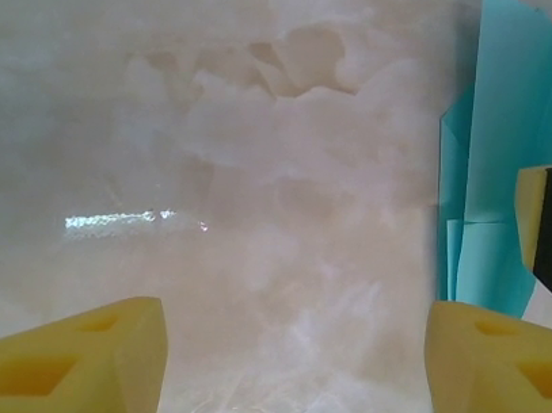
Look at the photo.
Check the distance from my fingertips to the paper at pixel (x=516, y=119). 18.9 centimetres
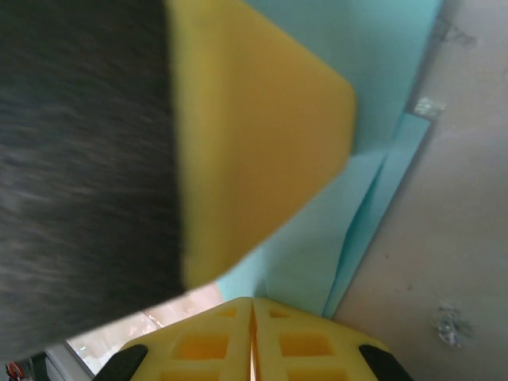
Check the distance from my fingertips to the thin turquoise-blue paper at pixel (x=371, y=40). 7.6 centimetres
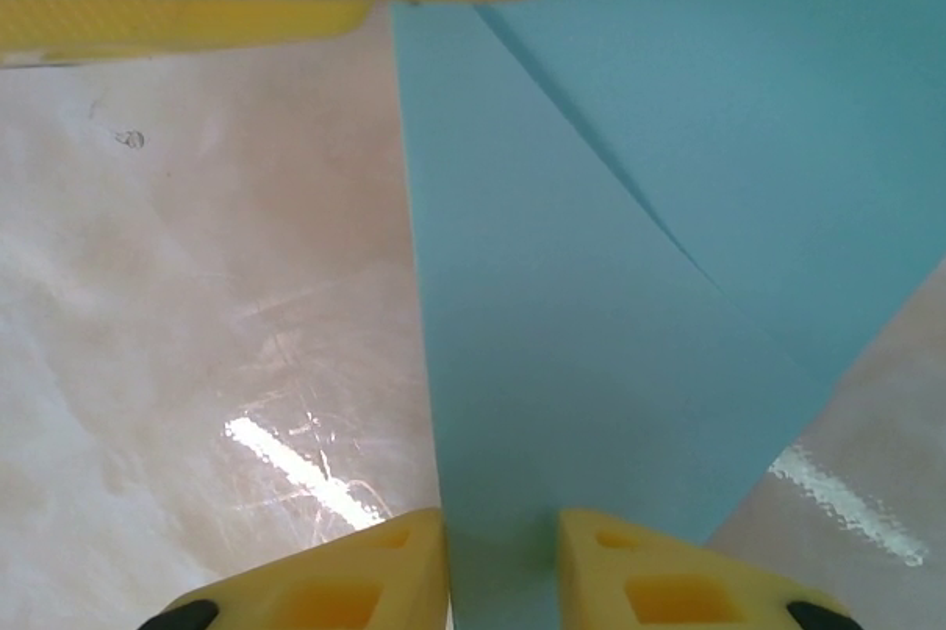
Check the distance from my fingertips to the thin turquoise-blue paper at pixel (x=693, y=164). 6.8 centimetres
